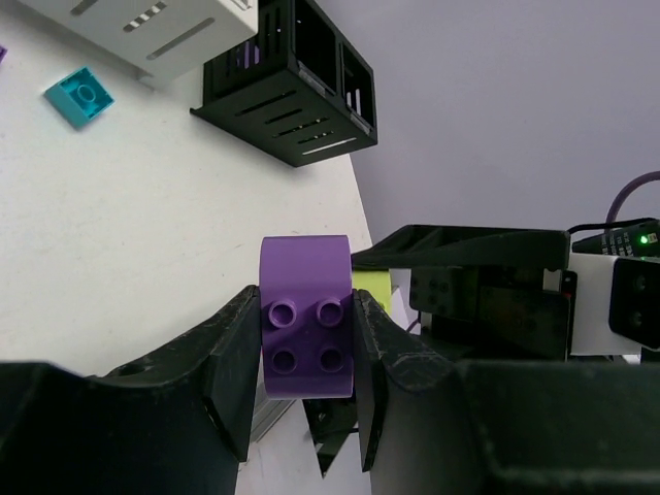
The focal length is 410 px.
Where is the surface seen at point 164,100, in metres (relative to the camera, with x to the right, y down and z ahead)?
(-0.155, -0.149, 0.396)

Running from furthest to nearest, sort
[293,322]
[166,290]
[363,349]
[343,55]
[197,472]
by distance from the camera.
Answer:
[343,55], [166,290], [293,322], [363,349], [197,472]

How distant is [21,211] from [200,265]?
0.534ft

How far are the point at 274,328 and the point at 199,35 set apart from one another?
282mm

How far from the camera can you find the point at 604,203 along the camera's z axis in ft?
2.067

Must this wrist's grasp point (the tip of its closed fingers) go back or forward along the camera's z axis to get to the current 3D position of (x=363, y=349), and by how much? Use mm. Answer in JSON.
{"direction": "back", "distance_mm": 47}

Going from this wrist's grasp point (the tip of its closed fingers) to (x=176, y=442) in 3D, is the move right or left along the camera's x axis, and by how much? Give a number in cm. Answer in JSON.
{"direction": "left", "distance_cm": 1.7}

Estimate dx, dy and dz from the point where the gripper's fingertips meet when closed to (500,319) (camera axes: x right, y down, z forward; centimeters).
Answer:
(11.5, 2.5, 9.8)

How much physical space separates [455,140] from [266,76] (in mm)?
437

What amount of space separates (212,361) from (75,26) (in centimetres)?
33.7

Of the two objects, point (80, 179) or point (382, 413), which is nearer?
point (382, 413)

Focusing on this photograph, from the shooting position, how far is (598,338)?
0.728ft

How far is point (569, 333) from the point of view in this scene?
0.229 m

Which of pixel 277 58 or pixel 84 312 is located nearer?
pixel 84 312

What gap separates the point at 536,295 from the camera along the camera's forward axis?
23.2 cm

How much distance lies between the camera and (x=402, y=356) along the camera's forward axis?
83 millimetres

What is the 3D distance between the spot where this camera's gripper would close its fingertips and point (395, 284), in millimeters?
710

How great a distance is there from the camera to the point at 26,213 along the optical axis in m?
0.281

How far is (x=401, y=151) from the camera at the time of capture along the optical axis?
2.450ft

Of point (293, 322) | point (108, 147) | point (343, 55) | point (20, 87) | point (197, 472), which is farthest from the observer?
point (343, 55)

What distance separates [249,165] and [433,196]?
0.388 m

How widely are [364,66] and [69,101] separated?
1.119 feet

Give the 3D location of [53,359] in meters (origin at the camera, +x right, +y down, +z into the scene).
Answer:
(-0.190, 0.076, 0.283)

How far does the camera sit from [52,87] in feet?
0.959

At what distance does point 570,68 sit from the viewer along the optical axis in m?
0.602

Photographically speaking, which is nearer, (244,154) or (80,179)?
(80,179)

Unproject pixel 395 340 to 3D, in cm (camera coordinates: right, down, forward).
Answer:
(1.7, 2.0, 9.3)
